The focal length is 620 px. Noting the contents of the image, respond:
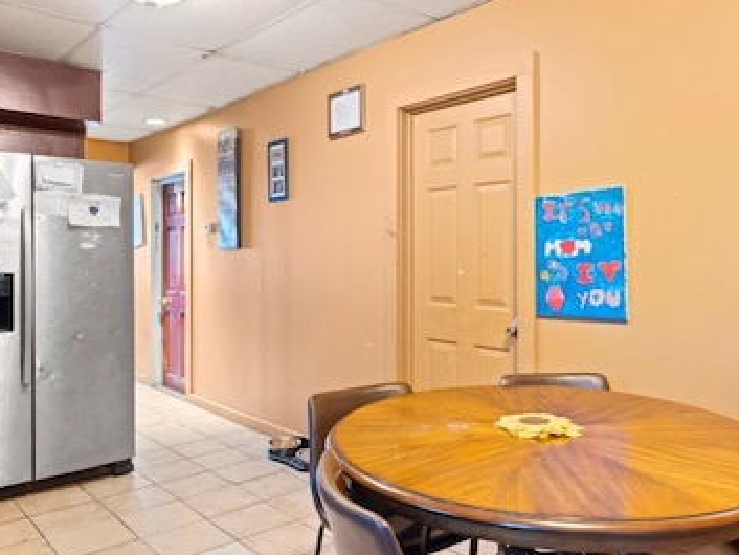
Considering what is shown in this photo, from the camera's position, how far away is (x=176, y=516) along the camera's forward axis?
332cm

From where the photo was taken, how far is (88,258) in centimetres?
375

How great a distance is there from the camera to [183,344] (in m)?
6.20

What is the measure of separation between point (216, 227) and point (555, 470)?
431cm

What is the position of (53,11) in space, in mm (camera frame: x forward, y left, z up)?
(3264, 1618, 1374)

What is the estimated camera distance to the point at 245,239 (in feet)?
16.1

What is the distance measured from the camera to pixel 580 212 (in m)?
2.68

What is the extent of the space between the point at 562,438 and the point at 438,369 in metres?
1.86

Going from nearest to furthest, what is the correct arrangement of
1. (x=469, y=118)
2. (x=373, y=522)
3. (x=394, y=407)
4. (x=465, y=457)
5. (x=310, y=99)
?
(x=373, y=522), (x=465, y=457), (x=394, y=407), (x=469, y=118), (x=310, y=99)

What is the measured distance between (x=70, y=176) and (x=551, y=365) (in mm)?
2839

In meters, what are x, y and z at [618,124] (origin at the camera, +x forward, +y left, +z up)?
(2.54, -1.05, 0.64)

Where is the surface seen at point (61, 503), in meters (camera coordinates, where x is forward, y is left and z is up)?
(3.55, 1.66, -1.22)

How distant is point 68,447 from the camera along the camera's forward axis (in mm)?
3734

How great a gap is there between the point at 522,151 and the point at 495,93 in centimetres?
40

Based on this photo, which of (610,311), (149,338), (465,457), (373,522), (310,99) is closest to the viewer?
(373,522)

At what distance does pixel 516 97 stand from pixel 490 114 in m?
0.20

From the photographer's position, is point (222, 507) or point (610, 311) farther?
point (222, 507)

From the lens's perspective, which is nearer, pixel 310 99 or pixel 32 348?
pixel 32 348

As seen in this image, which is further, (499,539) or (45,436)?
(45,436)

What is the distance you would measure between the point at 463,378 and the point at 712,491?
210cm

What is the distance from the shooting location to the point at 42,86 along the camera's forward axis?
13.4 feet

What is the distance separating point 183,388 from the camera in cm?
616

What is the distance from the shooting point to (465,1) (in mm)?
3044
